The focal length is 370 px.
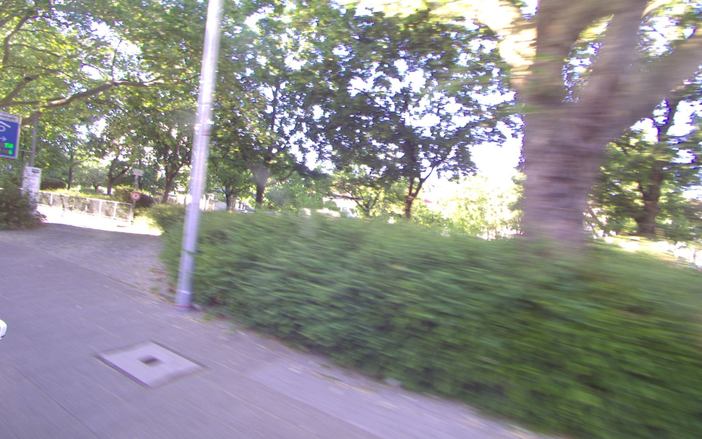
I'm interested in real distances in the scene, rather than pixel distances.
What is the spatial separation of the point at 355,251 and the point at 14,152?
16.0 meters

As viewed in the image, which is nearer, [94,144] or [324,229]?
[324,229]

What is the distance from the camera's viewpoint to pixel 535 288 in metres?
3.16

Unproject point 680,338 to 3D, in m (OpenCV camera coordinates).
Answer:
(2.25, 0.78, 2.49)

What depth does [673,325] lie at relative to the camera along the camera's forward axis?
2.57m

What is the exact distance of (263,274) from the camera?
189 inches

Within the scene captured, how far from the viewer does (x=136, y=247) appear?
1093cm

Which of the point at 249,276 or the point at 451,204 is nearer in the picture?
the point at 249,276

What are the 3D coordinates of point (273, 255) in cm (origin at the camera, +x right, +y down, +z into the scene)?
(-106, 48, 506)

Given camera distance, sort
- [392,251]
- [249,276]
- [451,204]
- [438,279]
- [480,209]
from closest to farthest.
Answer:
1. [438,279]
2. [392,251]
3. [249,276]
4. [451,204]
5. [480,209]

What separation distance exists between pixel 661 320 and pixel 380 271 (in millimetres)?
2310

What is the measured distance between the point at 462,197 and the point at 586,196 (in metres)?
55.3

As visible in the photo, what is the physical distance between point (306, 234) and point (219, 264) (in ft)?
4.13

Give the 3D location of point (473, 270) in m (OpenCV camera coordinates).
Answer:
(1.20, 0.48, 3.59)

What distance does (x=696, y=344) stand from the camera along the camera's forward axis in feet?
7.92

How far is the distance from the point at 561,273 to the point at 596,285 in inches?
10.0

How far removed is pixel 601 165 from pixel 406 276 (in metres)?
2.28

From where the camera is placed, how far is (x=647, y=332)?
102 inches

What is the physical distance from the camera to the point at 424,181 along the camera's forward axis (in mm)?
15346

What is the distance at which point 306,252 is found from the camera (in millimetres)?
4239

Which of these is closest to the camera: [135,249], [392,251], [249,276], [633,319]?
[633,319]

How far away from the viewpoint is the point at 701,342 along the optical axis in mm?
2345
